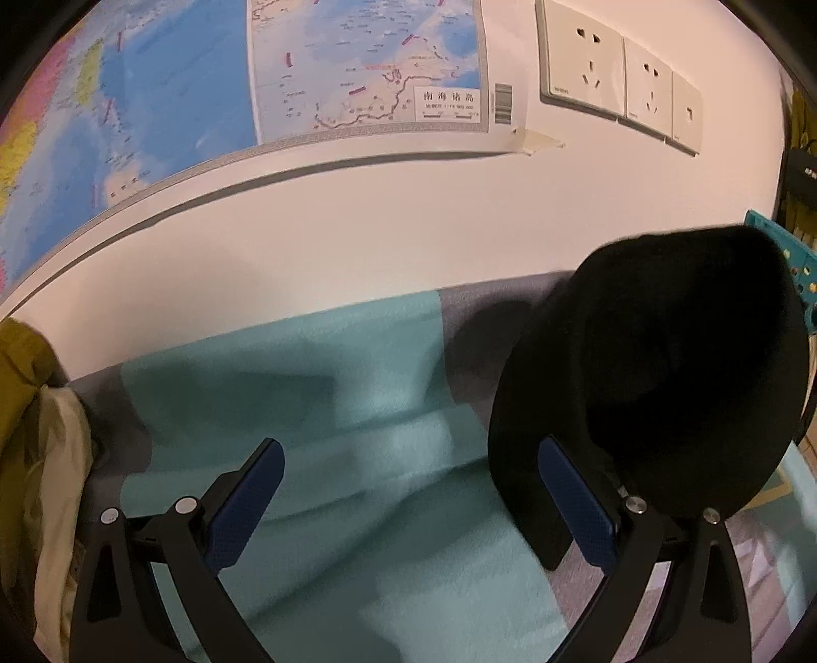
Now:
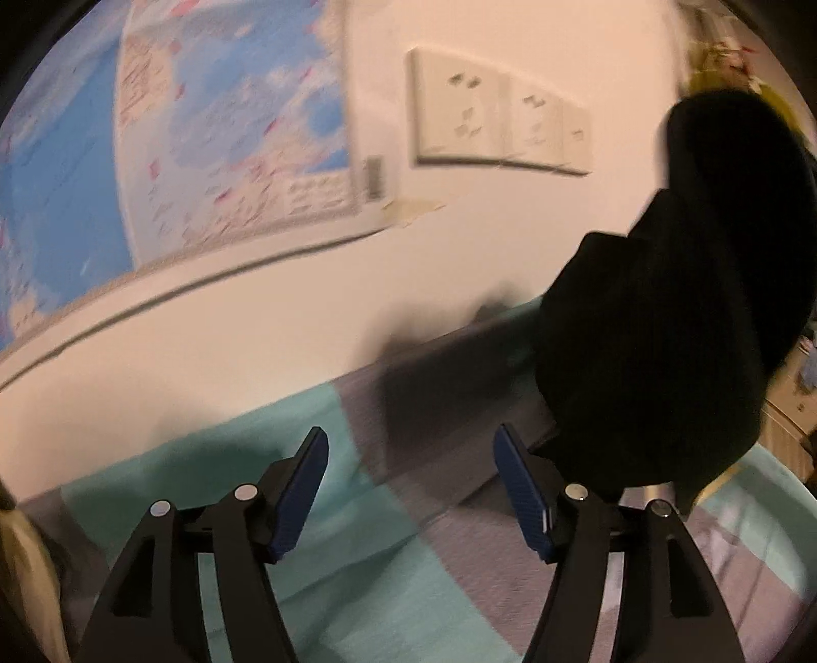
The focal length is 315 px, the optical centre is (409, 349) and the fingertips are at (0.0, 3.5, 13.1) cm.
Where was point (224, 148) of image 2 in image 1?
[359, 51]
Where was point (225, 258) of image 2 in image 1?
[352, 149]
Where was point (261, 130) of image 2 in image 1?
[397, 42]
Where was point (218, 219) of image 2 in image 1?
[349, 111]
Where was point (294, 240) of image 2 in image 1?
[424, 143]
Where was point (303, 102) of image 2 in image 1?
[438, 25]
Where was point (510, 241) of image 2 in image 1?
[621, 198]
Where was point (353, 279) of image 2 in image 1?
[474, 195]
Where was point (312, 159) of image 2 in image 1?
[445, 74]
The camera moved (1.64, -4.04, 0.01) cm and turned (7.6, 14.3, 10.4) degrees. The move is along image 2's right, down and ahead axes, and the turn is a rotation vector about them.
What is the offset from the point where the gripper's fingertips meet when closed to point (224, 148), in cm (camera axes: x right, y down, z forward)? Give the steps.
Match in image 1: (359, 51)
Lens distortion: too large to triangulate
Depth ≈ 14.5 cm
Right of the camera ≈ -11.8 cm
Down from the camera ≈ -12.9 cm
From the fingertips = (right, down, depth) − fingertips = (-11.8, -12.9, 14.5) − (0.0, 3.5, 13.1) = (-11.8, -16.4, 1.4) cm
Would closing now pinch that exact spot? no
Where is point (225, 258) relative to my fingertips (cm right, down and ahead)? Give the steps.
Match in image 1: (352, 149)
Lens distortion: too large to triangulate
Depth ≈ 18.2 cm
Right of the camera ≈ -12.5 cm
Down from the camera ≈ -6.2 cm
From the fingertips = (right, down, depth) − fingertips = (-12.5, -6.2, 18.2) − (0.0, 3.5, 13.1) = (-12.5, -9.7, 5.1) cm
Would closing now pinch that exact spot? no
